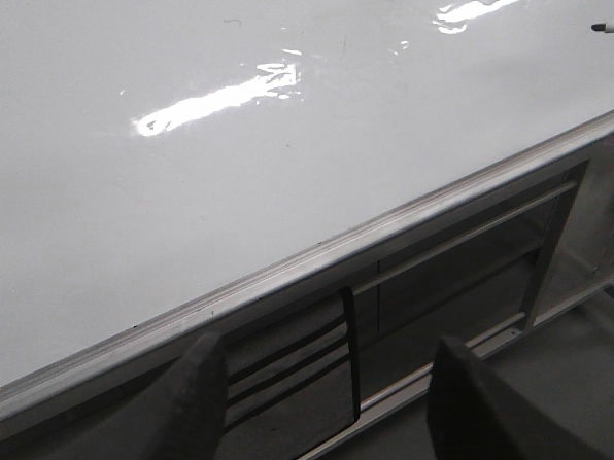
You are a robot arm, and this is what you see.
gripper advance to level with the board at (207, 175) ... 22.8 cm
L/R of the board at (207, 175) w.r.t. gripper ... left
